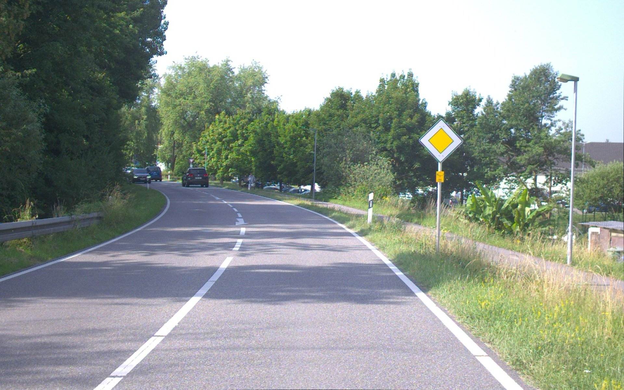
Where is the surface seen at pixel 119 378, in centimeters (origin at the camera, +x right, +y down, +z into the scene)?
(-150, 147, 878)

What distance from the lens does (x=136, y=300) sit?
14.4 m

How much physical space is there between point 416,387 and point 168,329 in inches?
152

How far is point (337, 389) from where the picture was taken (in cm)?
860

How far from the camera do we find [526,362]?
30.8 feet

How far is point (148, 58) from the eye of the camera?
7195 centimetres

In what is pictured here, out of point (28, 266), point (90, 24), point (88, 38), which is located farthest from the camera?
point (90, 24)

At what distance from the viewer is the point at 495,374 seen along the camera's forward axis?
9235 millimetres

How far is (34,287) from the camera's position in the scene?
1603 centimetres

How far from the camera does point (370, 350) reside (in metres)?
10.5

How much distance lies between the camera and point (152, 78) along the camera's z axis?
70459 millimetres

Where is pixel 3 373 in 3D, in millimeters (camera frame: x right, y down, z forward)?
(-2485, 1466, 9022)

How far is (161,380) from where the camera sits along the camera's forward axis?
28.7 ft

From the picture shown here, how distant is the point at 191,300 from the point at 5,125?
59.2 feet

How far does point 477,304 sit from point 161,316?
3.88 metres

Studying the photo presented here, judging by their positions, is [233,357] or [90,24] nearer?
[233,357]

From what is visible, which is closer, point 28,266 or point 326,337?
point 326,337

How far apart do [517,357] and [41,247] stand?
42.9 feet

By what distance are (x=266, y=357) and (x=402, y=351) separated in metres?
1.35

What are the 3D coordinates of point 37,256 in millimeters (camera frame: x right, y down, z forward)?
(-5003, 1195, 20429)

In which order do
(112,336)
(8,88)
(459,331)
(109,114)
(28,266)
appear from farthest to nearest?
(109,114) → (8,88) → (28,266) → (459,331) → (112,336)

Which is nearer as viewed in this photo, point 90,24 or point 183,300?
point 183,300

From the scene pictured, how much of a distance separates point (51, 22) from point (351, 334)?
105ft
